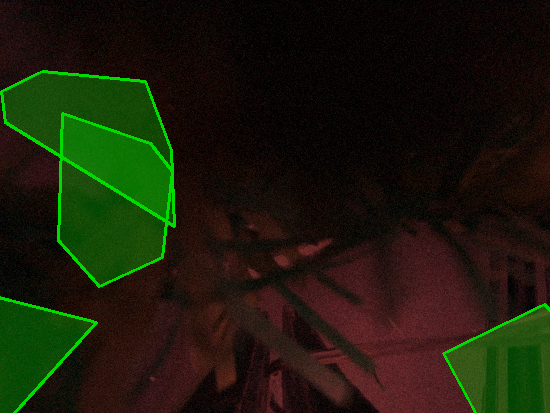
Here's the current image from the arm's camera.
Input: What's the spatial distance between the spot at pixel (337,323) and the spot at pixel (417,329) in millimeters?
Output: 58
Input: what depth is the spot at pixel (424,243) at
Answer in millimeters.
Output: 258
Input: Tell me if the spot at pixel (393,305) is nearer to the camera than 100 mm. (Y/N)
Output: N
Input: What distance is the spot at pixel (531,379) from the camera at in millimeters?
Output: 234
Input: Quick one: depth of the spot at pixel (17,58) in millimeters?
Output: 231
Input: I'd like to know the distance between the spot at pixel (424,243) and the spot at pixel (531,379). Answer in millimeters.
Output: 115
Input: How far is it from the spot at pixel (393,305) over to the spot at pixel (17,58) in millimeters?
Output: 308
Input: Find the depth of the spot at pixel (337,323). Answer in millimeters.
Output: 208
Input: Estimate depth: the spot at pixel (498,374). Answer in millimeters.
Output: 231
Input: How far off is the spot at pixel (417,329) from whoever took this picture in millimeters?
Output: 222
